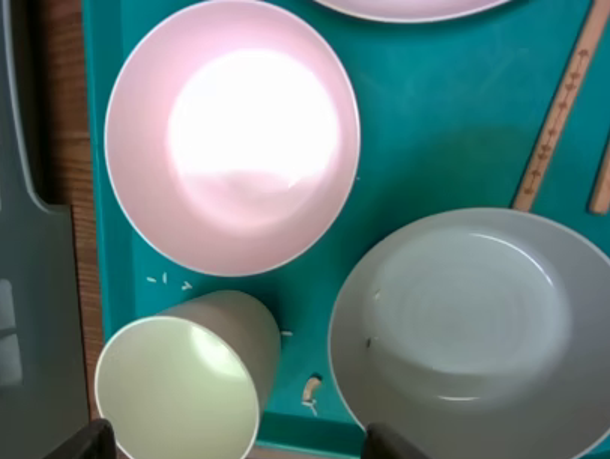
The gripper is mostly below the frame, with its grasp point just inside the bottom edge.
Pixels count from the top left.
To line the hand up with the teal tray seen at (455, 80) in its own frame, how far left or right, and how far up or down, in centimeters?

In the gripper frame, pointing the fingers straight at the teal tray seen at (455, 80) calls for a shift of 10 centimeters to the right and 6 centimeters up.

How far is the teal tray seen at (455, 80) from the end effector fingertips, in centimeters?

Straight-line range from the fingertips to the teal tray seen at (455, 80): 20 centimeters.

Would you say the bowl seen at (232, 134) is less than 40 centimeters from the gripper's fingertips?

yep

